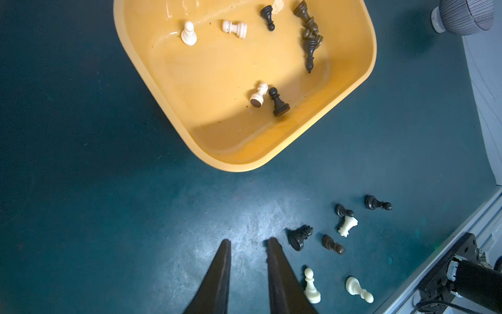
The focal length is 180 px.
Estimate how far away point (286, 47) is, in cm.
23.2
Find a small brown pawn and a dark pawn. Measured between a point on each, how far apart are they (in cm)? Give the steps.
Small brown pawn: at (330, 244), depth ≈ 23.8 cm
Dark pawn: at (281, 107), depth ≈ 20.7 cm
Difference across the image ≈ 18.1 cm
Depth difference = 23.8 − 20.7 = 3.1 cm
Straight-line distance = √(difference across the image² + depth difference²) = √(18.1² + 3.1²) = 18.4 cm
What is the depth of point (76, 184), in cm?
15.4
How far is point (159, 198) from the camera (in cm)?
17.7
